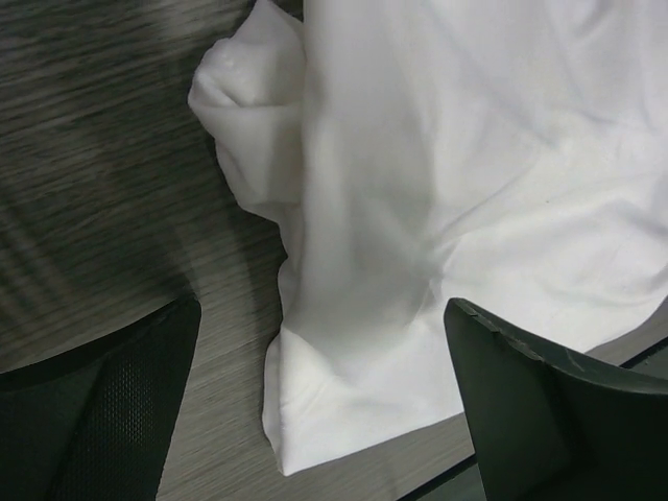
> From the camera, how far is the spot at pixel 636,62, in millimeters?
The camera is 128mm from the spot at pixel 636,62.
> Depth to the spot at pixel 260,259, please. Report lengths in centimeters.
Maybe 16cm.
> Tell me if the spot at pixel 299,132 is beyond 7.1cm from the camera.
Yes.
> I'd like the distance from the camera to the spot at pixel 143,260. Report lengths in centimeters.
Looks like 14cm.
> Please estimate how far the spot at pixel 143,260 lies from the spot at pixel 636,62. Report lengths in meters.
I get 0.17m.
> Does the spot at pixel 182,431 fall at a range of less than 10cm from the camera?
No.
